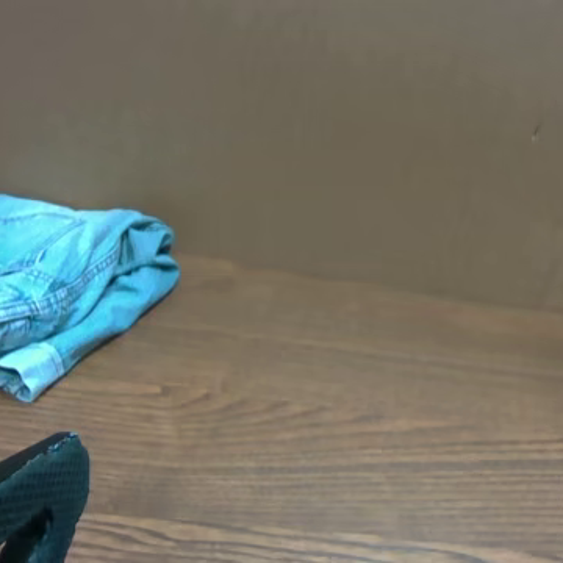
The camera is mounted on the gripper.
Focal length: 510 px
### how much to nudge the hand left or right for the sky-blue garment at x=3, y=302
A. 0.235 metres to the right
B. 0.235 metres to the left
B. 0.235 metres to the left

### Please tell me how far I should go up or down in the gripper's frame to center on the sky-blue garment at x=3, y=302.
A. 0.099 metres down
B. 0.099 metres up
A. 0.099 metres down

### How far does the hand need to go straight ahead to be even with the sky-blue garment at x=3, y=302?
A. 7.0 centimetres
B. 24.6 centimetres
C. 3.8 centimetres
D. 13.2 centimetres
B. 24.6 centimetres

